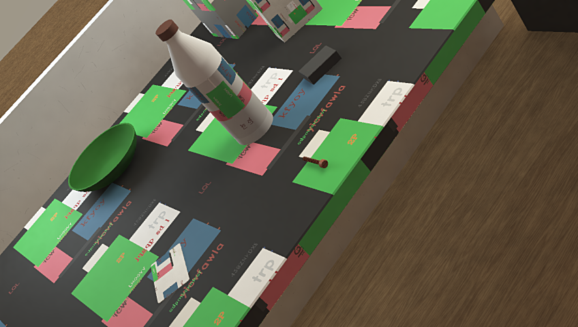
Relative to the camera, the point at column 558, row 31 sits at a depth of 2.15 m.
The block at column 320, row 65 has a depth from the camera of 1.17 m.
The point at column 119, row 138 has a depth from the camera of 1.42 m.
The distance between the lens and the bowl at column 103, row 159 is 1.43 m.
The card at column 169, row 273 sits 1.08 m from the camera.
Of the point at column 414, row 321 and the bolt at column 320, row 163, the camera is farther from the point at column 414, row 321.
